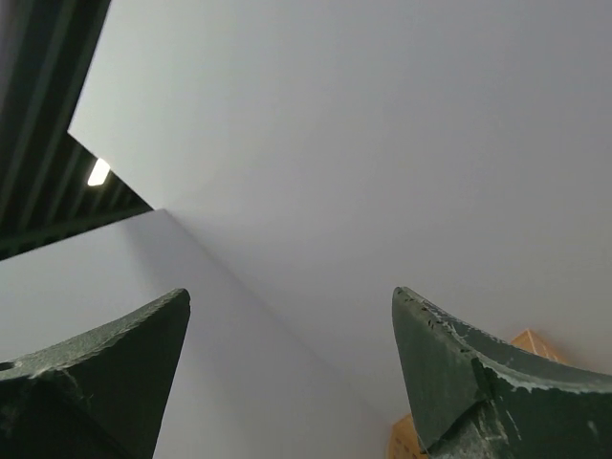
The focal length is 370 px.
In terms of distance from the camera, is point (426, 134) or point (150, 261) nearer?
point (426, 134)

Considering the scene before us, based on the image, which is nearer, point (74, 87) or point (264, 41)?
point (264, 41)

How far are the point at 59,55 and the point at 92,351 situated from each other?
2478 mm

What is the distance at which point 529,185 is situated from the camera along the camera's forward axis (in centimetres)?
53.9

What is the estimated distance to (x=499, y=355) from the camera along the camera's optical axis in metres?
0.080

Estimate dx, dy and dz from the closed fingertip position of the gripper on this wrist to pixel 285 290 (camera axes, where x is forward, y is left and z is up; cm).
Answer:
(58.1, 4.1, -8.7)

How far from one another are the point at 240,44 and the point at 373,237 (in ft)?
1.304

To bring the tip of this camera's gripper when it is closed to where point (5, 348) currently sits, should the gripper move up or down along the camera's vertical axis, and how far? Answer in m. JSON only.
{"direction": "down", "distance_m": 0.111}

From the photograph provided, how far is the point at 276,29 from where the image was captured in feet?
1.953

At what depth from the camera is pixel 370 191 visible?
618mm

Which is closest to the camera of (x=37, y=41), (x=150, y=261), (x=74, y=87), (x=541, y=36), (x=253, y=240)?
(x=541, y=36)

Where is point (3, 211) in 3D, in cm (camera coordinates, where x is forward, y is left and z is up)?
(196.3, 164.2, 11.2)

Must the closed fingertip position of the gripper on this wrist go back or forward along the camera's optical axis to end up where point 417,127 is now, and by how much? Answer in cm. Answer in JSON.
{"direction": "forward", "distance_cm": 41.9}

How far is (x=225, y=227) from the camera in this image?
0.741 m

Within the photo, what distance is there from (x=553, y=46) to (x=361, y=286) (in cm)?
45.0

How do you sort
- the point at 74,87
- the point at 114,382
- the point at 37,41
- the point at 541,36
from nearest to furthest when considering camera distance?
the point at 114,382
the point at 541,36
the point at 37,41
the point at 74,87

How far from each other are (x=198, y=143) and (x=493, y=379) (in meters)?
0.716

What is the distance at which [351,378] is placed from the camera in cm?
73.0

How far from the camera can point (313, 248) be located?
2.240 feet

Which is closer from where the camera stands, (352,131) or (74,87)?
(352,131)

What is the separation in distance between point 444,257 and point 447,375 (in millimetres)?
548

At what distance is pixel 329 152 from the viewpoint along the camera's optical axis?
0.624 meters

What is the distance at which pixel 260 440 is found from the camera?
1.777ft

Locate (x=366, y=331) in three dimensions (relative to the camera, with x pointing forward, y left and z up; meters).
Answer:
(0.692, -0.104, -0.183)

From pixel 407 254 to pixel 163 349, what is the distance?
0.548m

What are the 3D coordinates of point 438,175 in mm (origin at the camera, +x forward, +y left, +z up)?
(576, -198, 89)

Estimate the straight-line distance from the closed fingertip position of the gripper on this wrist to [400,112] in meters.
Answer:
0.492
